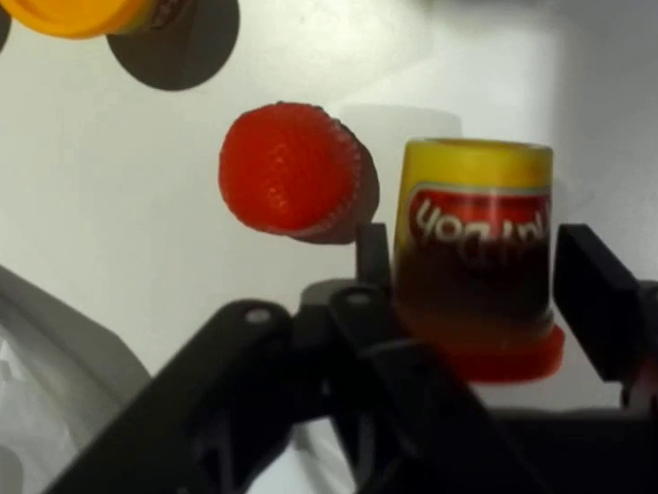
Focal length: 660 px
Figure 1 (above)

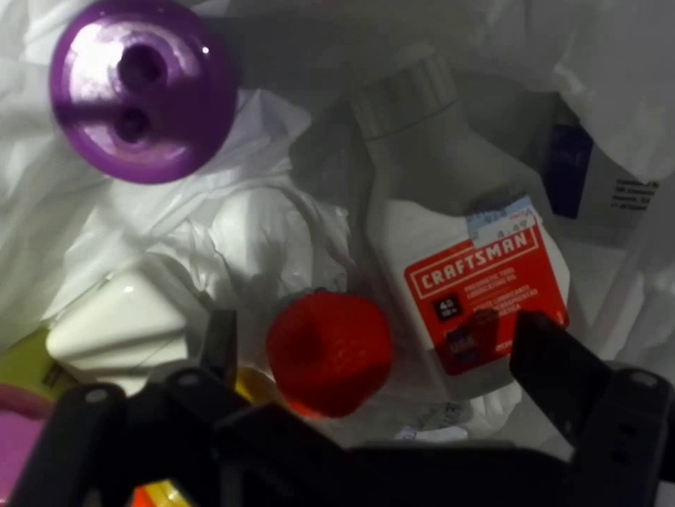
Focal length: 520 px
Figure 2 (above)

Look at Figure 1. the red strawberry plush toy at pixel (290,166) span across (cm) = 4.3
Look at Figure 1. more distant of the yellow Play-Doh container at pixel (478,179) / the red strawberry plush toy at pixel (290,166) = red strawberry plush toy
